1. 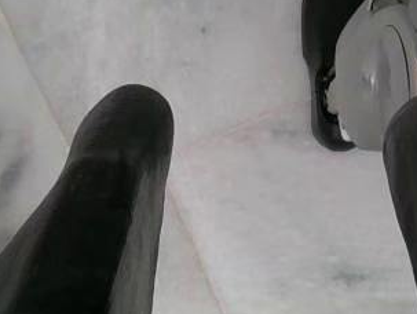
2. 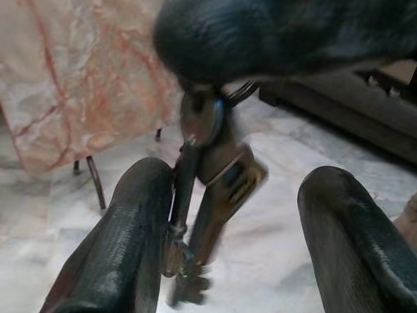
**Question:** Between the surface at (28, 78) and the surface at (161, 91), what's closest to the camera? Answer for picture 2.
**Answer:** The surface at (28, 78)

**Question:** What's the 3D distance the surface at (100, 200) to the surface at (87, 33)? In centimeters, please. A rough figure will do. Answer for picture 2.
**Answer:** Roughly 56cm

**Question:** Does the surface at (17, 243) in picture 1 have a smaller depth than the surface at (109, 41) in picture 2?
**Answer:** Yes

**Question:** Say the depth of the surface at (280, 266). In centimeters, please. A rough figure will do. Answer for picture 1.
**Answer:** Roughly 66cm

